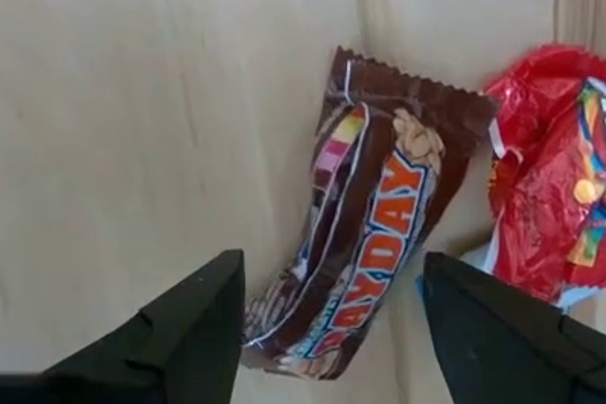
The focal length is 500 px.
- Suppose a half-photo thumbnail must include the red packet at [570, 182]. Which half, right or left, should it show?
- Right.
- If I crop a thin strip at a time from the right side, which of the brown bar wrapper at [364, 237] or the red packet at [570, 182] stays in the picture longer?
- The brown bar wrapper.
